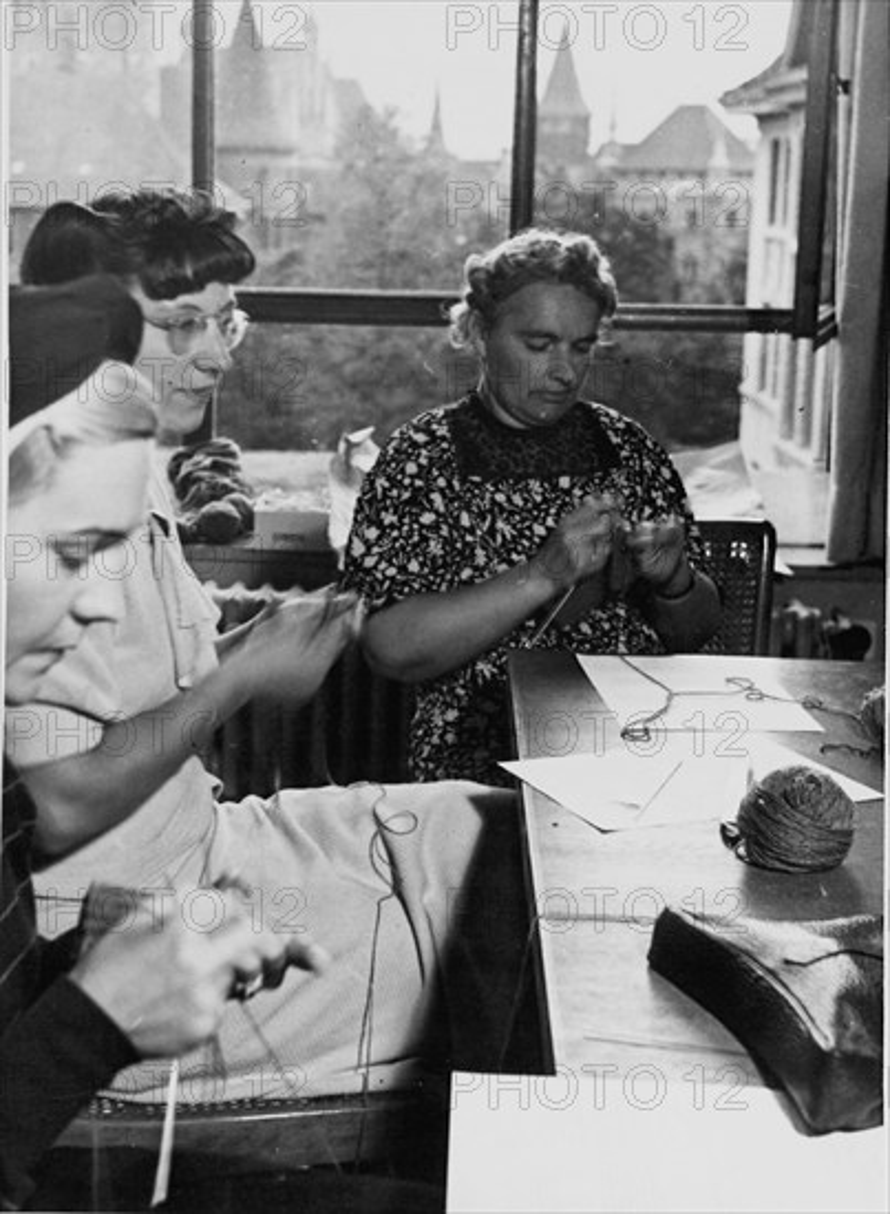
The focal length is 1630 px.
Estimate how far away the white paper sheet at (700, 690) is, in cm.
168.3
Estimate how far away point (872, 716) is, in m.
1.590
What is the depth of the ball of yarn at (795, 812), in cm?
125.8
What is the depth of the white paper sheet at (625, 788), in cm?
145.3
